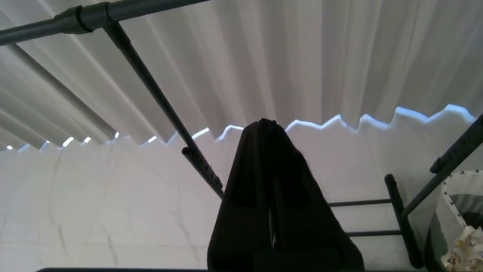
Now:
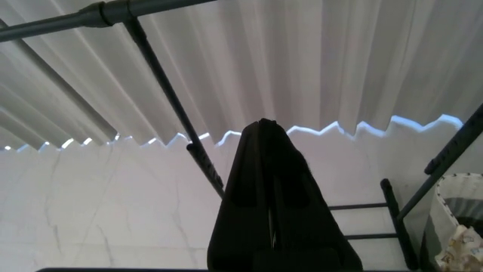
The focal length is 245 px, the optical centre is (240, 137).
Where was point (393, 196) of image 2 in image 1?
[397, 192]
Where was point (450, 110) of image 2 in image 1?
[456, 101]
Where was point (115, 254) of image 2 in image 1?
[119, 252]
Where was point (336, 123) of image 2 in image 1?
[338, 116]
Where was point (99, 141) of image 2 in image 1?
[98, 140]
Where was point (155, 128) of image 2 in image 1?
[154, 127]
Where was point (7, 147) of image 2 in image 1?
[8, 147]
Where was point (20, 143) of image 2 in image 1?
[21, 143]
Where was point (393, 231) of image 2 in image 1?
[397, 228]
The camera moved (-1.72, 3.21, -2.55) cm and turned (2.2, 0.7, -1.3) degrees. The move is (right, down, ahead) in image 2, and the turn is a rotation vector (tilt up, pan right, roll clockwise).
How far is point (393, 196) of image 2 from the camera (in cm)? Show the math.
Same point in image 1: (397, 192)
Lens distortion: small
With the camera's turn undone = (397, 192) rotated by (-2.2, -0.7, 1.3) degrees = (393, 205)
Parallax in y = 205 - 196 = 9 px, too small to triangulate
Estimated depth ~ 115.9 cm
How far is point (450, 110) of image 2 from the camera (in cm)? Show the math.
Same point in image 1: (456, 101)
Lens distortion: small
With the camera's turn undone = (456, 101) rotated by (-2.2, -0.7, 1.3) degrees = (450, 116)
Parallax in y = 116 - 110 = 6 px, too small to triangulate
Estimated depth ~ 130.0 cm
